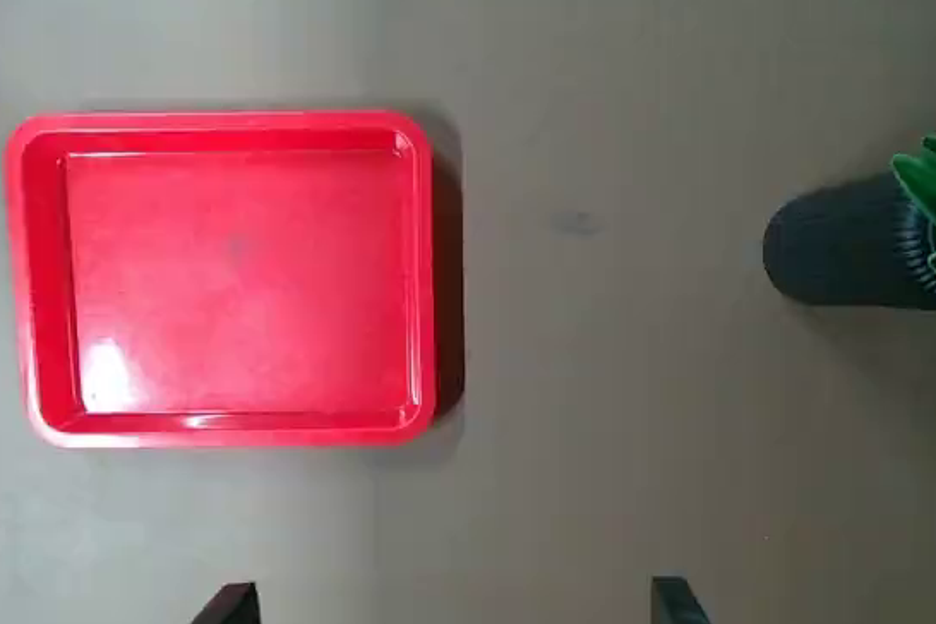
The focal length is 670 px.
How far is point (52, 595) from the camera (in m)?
0.58
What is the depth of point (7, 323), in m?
0.55
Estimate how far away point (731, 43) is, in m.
0.55
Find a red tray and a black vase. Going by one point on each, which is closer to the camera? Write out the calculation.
Red tray: pixel (223, 268), depth ≈ 55.3 cm
Black vase: pixel (844, 246), depth ≈ 43.8 cm
Depths: 43.8 < 55.3
Answer: black vase
